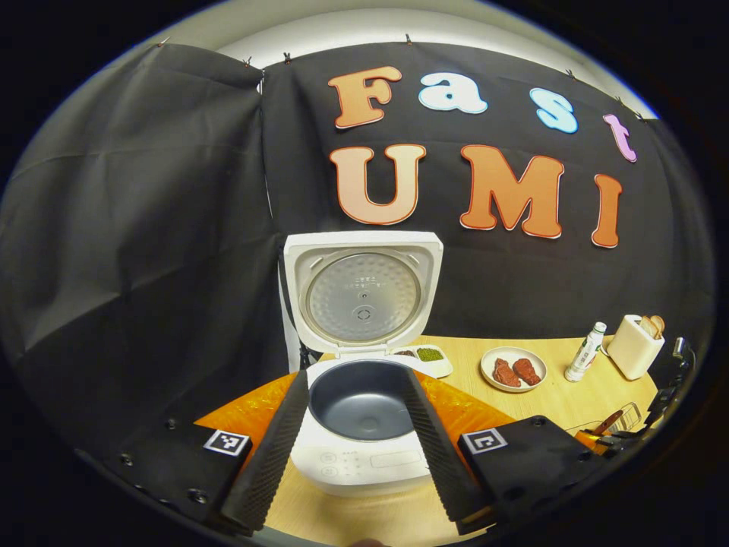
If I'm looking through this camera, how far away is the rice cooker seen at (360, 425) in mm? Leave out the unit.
365
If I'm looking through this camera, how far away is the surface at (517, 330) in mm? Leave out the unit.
749
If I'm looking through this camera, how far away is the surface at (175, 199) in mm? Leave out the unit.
471
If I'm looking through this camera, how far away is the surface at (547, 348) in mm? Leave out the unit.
604
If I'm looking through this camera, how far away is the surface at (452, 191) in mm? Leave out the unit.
673
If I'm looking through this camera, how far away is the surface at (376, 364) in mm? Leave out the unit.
420
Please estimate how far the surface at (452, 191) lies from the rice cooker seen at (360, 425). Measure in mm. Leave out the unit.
733
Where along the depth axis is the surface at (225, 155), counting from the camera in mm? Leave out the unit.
627
